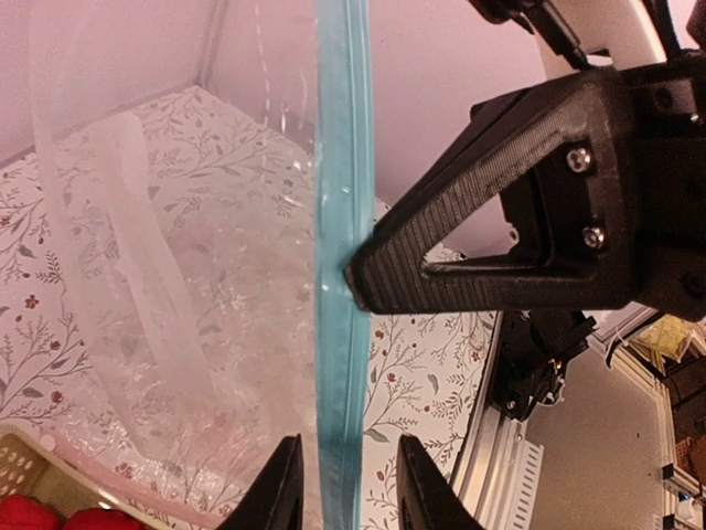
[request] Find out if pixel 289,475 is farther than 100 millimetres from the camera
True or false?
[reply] False
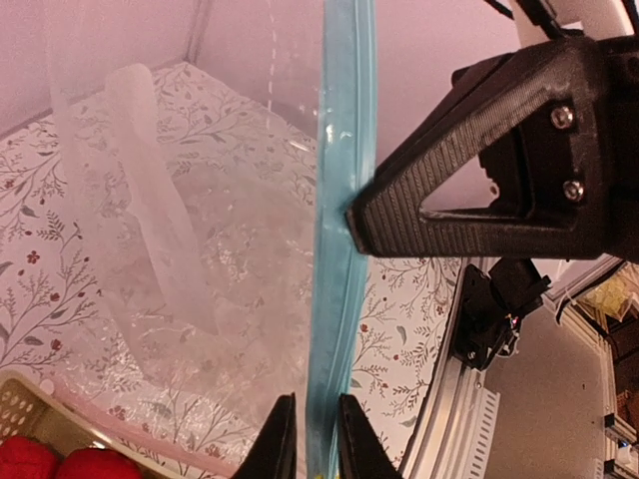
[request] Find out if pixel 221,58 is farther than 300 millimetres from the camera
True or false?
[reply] True
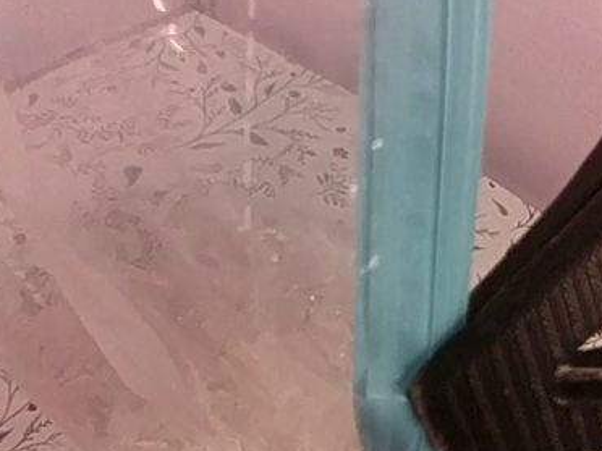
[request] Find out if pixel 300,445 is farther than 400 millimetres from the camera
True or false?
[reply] False
